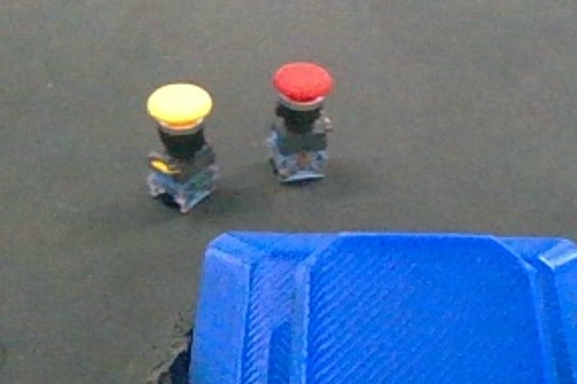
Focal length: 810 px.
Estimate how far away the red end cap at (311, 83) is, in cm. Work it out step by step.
True span ≈ 3.8 cm
Edges: (274, 83), (332, 83)
Span in the image = 332 - 274 = 58 px
Depth = focal length · true span / span in the image = 810 · 3.8 / 58 = 53.1 cm
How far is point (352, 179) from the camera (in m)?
0.580
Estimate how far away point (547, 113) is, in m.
0.675
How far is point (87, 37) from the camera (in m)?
0.730
